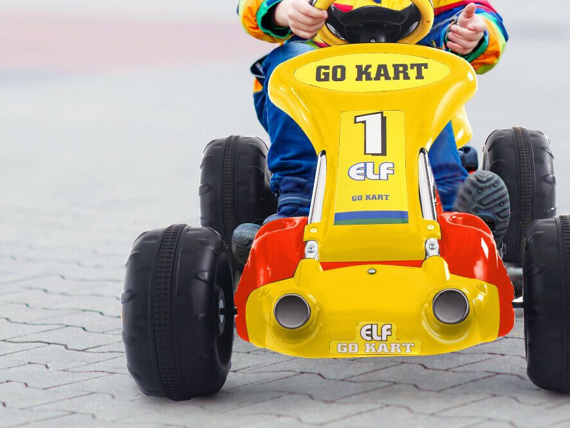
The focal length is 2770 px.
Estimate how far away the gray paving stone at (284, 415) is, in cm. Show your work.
Edge pixels: (217, 414), (363, 414)
Real size ≈ 32.1 cm
Apparent size = 363 − 217 = 146 px
Distance = focal length × real size ÷ apparent size = 2770 × 32.1 ÷ 146 = 609.0 cm
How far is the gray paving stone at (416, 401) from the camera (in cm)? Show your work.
Edge pixels: (338, 401), (476, 401)
Real size ≈ 30.9 cm
Apparent size = 476 − 338 = 138 px
Distance = focal length × real size ÷ apparent size = 2770 × 30.9 ÷ 138 = 620.2 cm
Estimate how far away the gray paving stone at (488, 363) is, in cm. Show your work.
Edge pixels: (440, 360), (524, 362)
Real size ≈ 20.0 cm
Apparent size = √((524 − 440)² + (362 − 360)²) = 84 px
Distance = focal length × real size ÷ apparent size = 2770 × 20.0 ÷ 84 = 659.5 cm
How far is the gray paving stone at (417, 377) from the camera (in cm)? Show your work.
Edge pixels: (360, 374), (482, 374)
Real size ≈ 28.6 cm
Apparent size = 482 − 360 = 122 px
Distance = focal length × real size ÷ apparent size = 2770 × 28.6 ÷ 122 = 649.4 cm
